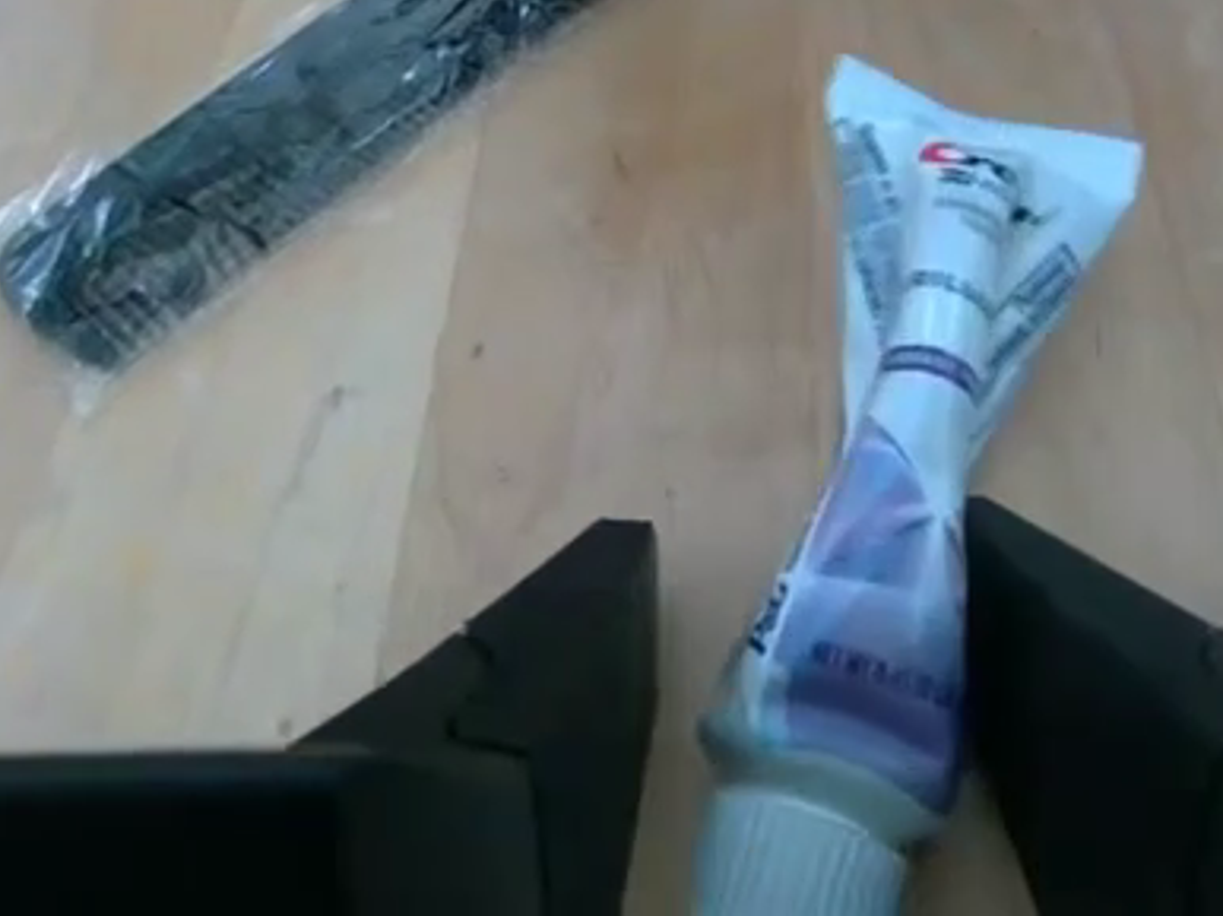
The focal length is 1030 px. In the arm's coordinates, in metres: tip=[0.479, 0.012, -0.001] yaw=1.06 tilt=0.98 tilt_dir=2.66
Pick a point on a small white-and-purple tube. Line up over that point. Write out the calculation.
Small white-and-purple tube: at (917, 410)
Spot straight below the gripper: (794, 538)
Error right in the picture ≈ 0.012 m
Error up in the picture ≈ 0.005 m
Picture right, in the arm's axes = (cos(yaw), sin(yaw)) = (cos(1.06), sin(1.06)) = (0.489, 0.872)
Picture up, in the arm's axes = (-sin(yaw), cos(yaw)) = (-0.872, 0.489)
Move = error right × picture right + error up × picture up = 0.012 × (0.489, 0.872) + 0.005 × (-0.872, 0.489) = (0.002, 0.013) m
Target = tip + move = (0.479, 0.012) + (0.002, 0.013) = (0.481, 0.025) m
Length of the move = √(0.002² + 0.013²) = 0.013 m
Lined up before moving (within 0.02 m)? 0.013 < 0.02, so yes
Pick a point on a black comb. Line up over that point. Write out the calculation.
Black comb: at (343, 77)
Spot straight below the gripper: (794, 538)
Error right in the picture ≈ -0.064 m
Error up in the picture ≈ 0.077 m
Picture right, in the arm's axes = (cos(yaw), sin(yaw)) = (cos(1.06), sin(1.06)) = (0.489, 0.872)
Picture up, in the arm's axes = (-sin(yaw), cos(yaw)) = (-0.872, 0.489)
Move = error right × picture right + error up × picture up = -0.064 × (0.489, 0.872) + 0.077 × (-0.872, 0.489) = (-0.098, -0.018) m
Target = tip + move = (0.479, 0.012) + (-0.098, -0.018) = (0.381, -0.006) m
Length of the move = √((-0.098)² + (-0.018)²) = 0.100 m
Lined up before moving (within 0.02 m)? 0.100 ≥ 0.02, so no
